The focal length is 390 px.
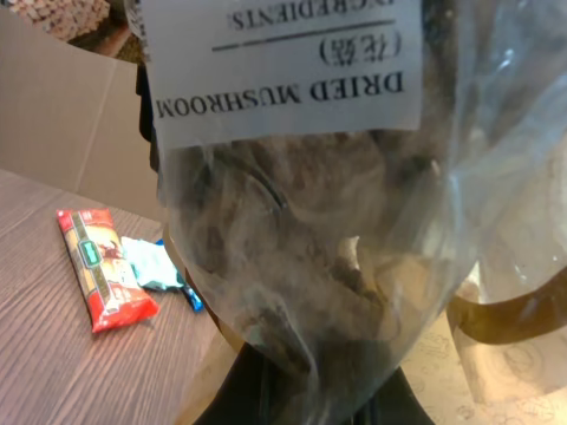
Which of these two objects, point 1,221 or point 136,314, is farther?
point 1,221

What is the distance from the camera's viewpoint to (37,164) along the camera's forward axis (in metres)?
0.819

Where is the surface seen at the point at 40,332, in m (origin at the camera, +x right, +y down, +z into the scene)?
(-0.307, 0.152, 0.503)

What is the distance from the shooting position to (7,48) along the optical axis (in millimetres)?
728

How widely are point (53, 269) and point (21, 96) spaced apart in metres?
0.373

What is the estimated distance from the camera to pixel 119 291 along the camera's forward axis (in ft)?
1.850

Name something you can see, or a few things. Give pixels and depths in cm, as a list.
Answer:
- red packet (106,269): 59.8 cm

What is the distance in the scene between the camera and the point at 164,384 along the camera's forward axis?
50.3cm

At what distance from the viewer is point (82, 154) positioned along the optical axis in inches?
32.21

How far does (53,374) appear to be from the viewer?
457mm

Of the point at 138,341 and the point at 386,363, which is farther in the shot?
the point at 138,341

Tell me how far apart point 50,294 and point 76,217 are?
18.6 centimetres

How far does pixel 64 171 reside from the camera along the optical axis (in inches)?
32.69

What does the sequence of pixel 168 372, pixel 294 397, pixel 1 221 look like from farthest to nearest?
pixel 1 221
pixel 168 372
pixel 294 397

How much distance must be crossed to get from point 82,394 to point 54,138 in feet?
1.814

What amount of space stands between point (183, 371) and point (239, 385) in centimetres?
52.2

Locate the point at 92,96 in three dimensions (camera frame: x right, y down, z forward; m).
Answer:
(-0.372, -0.228, 0.773)

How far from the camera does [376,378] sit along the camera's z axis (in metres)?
0.068
